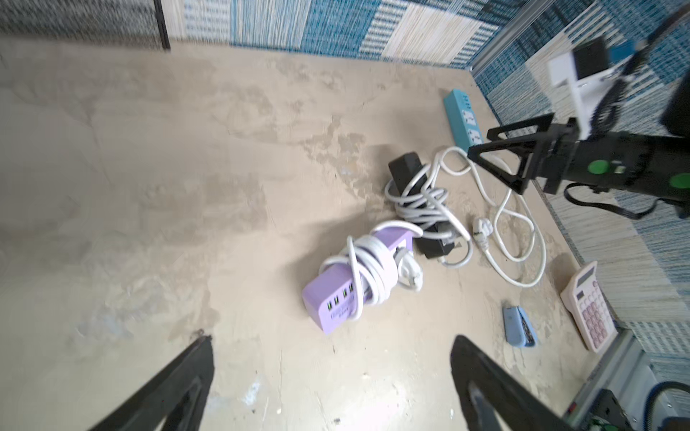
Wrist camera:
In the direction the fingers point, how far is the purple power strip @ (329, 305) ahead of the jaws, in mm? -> Looks like 121 millimeters.
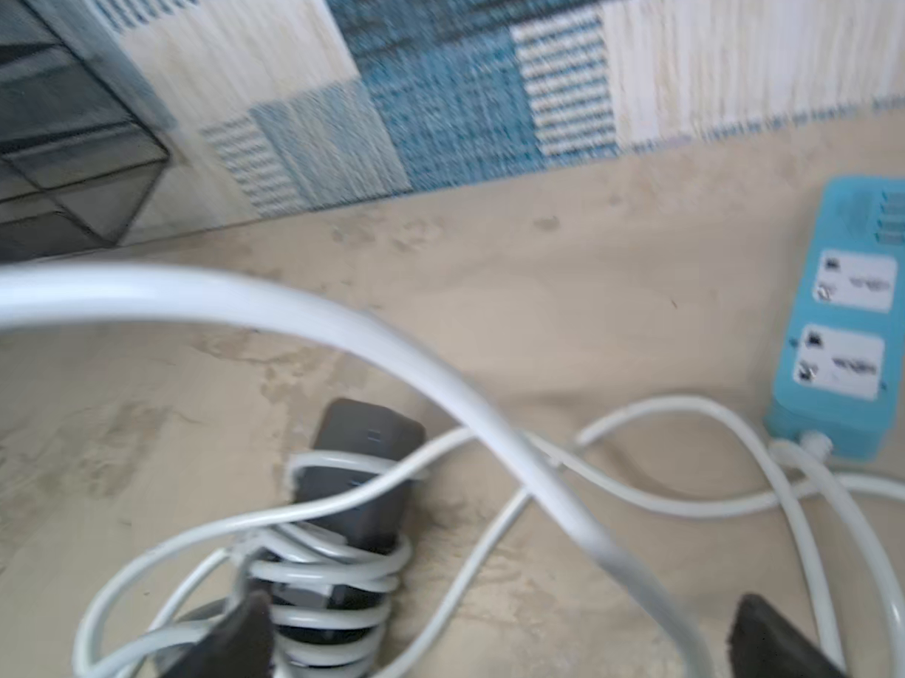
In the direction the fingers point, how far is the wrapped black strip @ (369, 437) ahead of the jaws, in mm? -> Looks like 155 millimeters.
